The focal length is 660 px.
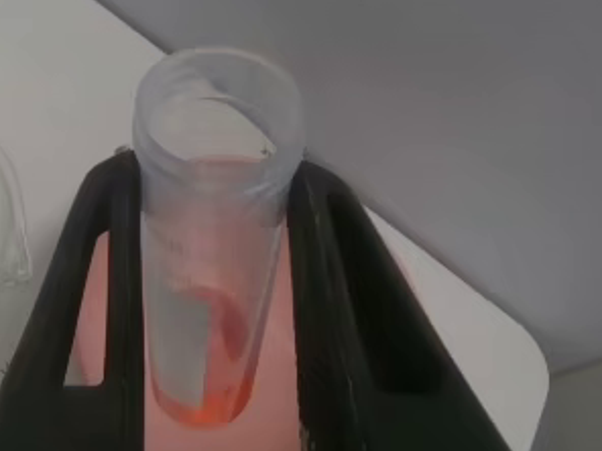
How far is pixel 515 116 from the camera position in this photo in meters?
0.329

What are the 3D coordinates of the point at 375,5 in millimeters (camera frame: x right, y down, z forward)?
(33, -102, 316)

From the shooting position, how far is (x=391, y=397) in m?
0.082

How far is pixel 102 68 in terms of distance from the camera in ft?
1.196

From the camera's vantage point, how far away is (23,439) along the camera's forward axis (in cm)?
7.0

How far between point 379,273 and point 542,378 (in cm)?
34.5

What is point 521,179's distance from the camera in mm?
352

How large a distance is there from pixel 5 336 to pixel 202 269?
18.8cm

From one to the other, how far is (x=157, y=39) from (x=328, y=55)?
11.0cm

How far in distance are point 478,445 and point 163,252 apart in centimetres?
7.1

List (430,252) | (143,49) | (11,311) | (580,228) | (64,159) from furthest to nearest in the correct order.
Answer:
(430,252)
(143,49)
(580,228)
(64,159)
(11,311)

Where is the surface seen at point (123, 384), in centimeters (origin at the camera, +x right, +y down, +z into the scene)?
(-2.2, 2.0, 8.0)

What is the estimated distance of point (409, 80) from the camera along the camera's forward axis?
0.337 m

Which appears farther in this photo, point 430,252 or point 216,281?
point 430,252

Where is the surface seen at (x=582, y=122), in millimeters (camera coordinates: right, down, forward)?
(119, -45, 318)

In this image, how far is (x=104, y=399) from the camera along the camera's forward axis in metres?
0.077

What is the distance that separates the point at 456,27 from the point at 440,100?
41 millimetres

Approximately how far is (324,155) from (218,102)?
268 mm

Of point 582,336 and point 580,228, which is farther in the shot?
point 582,336

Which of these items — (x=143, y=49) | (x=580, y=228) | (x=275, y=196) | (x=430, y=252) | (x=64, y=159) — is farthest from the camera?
(x=430, y=252)

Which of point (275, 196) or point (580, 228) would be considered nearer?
point (275, 196)

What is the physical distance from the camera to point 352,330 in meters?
0.091

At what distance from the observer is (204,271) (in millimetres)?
130
